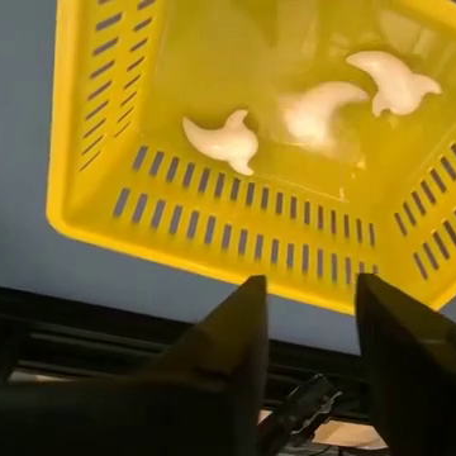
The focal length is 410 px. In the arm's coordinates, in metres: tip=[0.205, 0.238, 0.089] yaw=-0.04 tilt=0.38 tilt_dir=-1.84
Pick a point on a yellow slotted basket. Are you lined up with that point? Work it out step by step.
Yellow slotted basket: pixel (414, 213)
Where the gripper would land: (321, 134)
Offset right in the picture ≈ 0.044 m
Offset up in the picture ≈ -0.030 m
Picture right, in the arm's axes = (cos(yaw), sin(yaw)) = (cos(-0.04), sin(-0.04)) = (0.999, -0.040)
Picture up, in the arm's axes = (-sin(yaw), cos(yaw)) = (0.040, 0.999)
Move = offset right × picture right + offset up × picture up = 0.044 × (0.999, -0.040) + (-0.030) × (0.040, 0.999) = (0.043, -0.032) m
New position = tip + move = (0.205, 0.238) + (0.043, -0.032) = (0.248, 0.206) m
Distance to move = √(0.043² + (-0.032)²) = 0.054 m
Lined up (within 0.02 m)? 0.054 ≥ 0.02, so no
